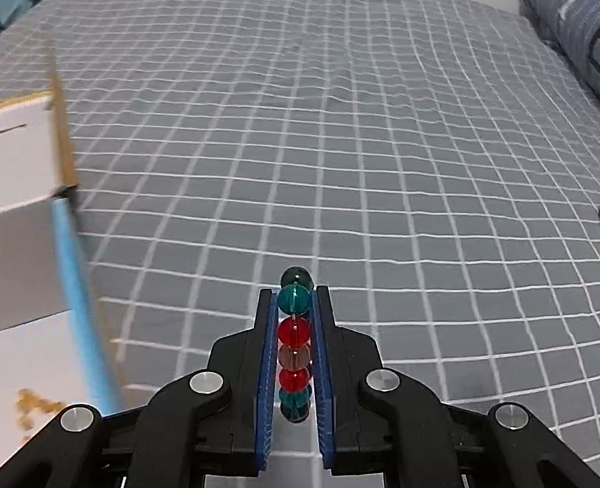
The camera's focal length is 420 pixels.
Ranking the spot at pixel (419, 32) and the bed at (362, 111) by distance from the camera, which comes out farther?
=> The spot at pixel (419, 32), by depth.
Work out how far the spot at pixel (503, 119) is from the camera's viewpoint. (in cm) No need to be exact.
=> Roughly 65 centimeters.
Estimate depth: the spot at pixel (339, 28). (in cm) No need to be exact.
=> About 84 centimeters from the camera.
